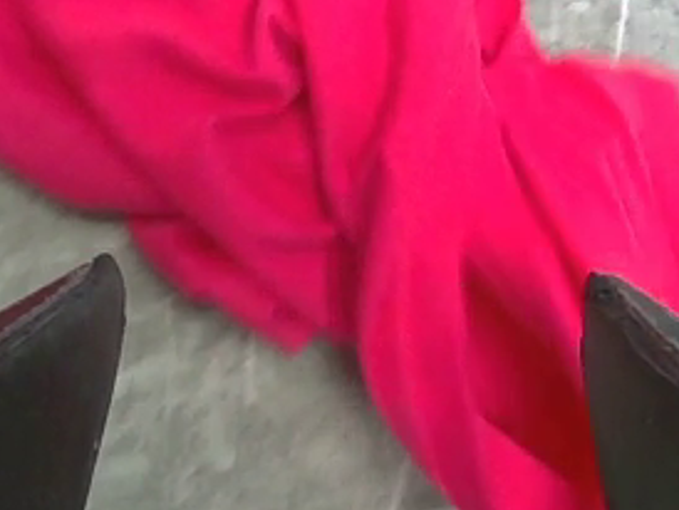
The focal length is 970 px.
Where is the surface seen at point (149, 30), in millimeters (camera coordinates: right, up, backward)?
(-51, 61, -261)

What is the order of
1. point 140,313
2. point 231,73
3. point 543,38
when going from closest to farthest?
point 231,73
point 140,313
point 543,38

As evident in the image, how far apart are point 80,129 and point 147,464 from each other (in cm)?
10.5

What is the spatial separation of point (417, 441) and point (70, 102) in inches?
5.48

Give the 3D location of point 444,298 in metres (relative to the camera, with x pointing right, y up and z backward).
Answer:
(0.031, -0.012, -0.281)

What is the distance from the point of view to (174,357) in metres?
0.313

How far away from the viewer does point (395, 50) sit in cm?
27.8

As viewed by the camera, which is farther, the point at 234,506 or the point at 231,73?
the point at 234,506

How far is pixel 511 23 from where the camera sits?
1.160 ft

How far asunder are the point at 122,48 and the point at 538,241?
133mm

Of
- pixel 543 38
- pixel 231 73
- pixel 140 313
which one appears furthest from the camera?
pixel 543 38

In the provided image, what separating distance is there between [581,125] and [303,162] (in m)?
0.098

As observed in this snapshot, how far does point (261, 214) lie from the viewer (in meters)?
0.280

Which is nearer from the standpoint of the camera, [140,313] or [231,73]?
[231,73]

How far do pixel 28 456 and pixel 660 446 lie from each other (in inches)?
2.84

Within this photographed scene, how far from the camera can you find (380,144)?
27.8 centimetres

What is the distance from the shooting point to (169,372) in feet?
1.024

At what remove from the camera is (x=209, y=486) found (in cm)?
31.6

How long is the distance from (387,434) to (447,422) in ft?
0.243

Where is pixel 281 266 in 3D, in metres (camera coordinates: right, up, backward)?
(-0.017, -0.003, -0.290)

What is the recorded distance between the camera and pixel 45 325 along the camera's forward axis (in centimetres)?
12.0

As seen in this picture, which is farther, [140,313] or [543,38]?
[543,38]

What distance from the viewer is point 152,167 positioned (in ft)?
0.894
